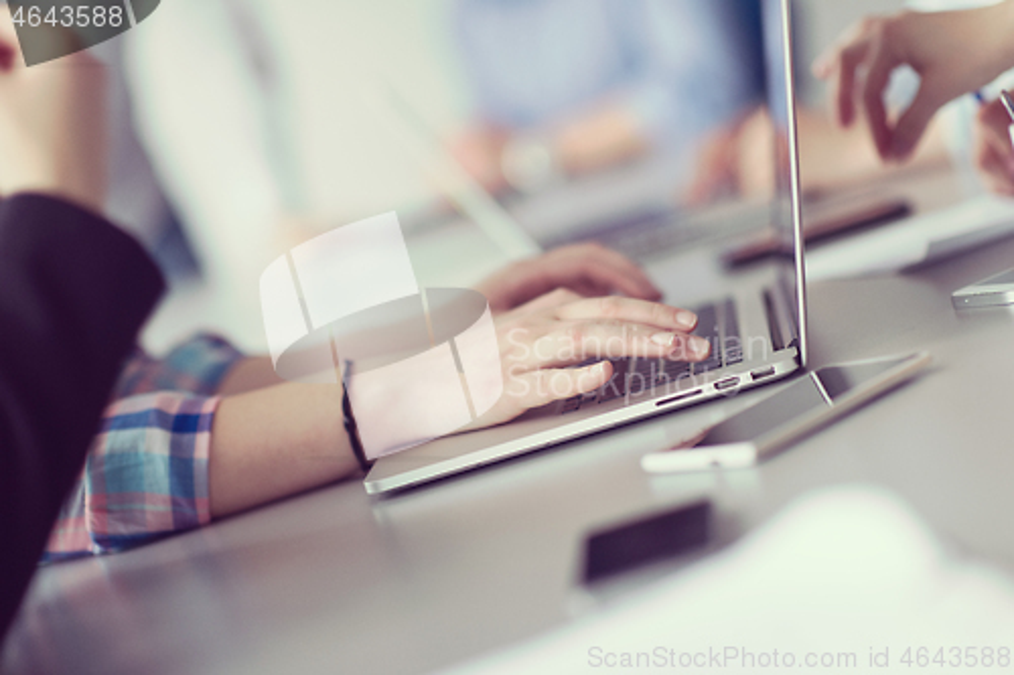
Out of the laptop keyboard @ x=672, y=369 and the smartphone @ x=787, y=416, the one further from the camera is the laptop keyboard.
